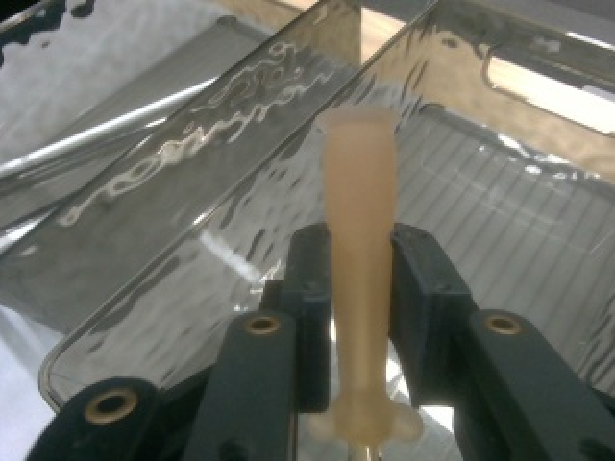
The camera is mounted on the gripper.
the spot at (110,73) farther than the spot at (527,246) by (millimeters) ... 94
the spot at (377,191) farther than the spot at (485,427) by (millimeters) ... 28
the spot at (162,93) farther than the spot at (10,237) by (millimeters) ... 70
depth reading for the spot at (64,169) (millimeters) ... 288
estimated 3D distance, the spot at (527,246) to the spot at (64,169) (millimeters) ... 297
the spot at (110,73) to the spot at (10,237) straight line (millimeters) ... 141
